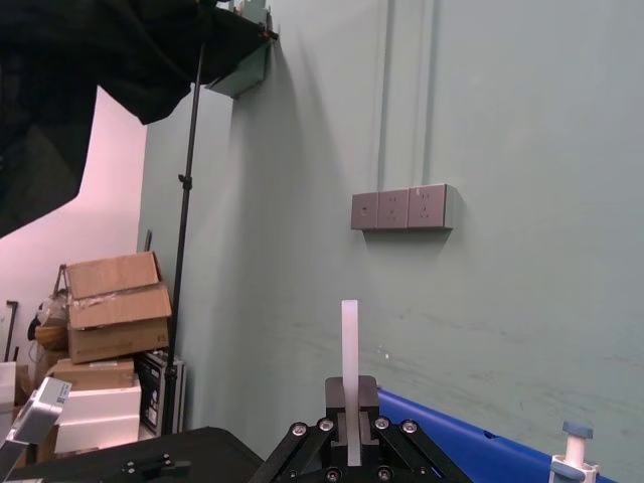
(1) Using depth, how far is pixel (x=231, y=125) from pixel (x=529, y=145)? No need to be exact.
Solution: approx. 118 cm
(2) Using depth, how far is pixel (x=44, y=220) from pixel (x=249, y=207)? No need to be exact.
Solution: approx. 154 cm
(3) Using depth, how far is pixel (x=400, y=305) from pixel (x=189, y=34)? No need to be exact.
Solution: approx. 95 cm
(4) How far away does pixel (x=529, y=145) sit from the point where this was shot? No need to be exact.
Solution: approx. 69 cm
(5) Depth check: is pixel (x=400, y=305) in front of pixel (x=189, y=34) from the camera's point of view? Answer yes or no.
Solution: yes
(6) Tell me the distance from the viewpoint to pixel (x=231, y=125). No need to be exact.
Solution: approx. 157 cm
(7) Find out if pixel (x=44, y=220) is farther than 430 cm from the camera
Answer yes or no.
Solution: no
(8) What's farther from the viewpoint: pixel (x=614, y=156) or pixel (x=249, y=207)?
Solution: pixel (x=249, y=207)
